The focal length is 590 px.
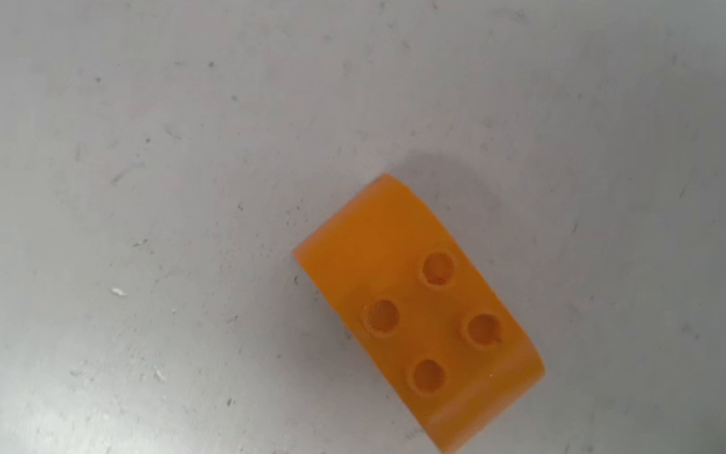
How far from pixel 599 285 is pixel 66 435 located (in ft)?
0.521

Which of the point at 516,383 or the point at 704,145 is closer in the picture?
the point at 516,383

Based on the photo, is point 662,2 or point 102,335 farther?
point 662,2

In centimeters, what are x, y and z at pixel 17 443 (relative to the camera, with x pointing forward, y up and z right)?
(15.7, -6.1, -10.2)

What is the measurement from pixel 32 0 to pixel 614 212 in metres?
0.180

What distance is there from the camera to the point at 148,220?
6.51 inches

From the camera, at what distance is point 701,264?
0.194 meters

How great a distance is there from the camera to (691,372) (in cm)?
19.2

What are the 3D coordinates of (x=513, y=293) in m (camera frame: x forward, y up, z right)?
(0.184, -0.018, 0.040)

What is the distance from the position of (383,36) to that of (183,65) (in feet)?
0.194

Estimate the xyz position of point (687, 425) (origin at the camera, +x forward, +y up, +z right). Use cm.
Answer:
(19.2, -5.1, 8.6)

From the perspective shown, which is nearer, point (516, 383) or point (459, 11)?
point (516, 383)

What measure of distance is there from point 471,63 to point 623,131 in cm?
4.6

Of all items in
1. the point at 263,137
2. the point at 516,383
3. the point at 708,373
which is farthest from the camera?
the point at 708,373

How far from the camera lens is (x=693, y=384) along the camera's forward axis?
0.192 m

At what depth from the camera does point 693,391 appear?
0.192 m

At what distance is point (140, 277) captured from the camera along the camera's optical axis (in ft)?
0.540

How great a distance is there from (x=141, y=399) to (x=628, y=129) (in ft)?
0.518

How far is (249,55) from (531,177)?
0.287 ft

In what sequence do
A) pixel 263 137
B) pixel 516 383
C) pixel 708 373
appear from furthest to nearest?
pixel 708 373, pixel 263 137, pixel 516 383

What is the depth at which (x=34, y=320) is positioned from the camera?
0.159m

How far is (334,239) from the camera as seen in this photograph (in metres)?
0.147

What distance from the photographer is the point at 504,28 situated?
0.609 feet
